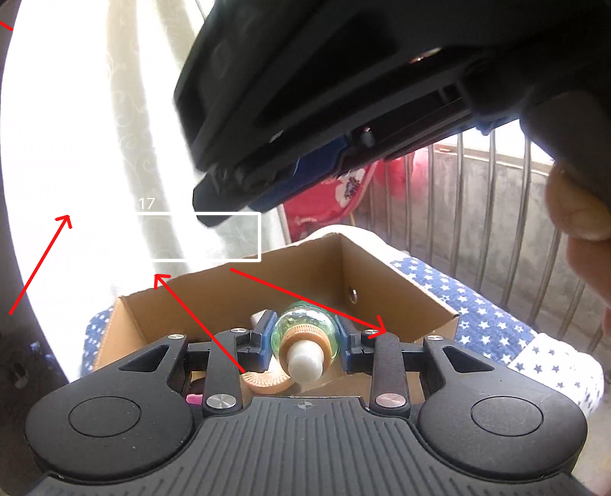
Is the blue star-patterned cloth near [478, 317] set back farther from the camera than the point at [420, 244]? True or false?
False
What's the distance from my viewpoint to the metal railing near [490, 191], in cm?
88.5cm
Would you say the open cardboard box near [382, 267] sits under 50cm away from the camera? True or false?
True
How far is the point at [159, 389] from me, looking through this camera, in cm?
6.1cm
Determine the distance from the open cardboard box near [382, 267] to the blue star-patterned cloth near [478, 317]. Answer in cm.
18.5cm
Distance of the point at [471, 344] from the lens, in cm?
31.3cm
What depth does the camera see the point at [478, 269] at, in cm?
105.6cm
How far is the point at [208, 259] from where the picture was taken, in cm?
101.0cm
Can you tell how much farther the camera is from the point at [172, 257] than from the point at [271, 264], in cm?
53.6cm
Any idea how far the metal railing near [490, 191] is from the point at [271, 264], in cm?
90.9cm
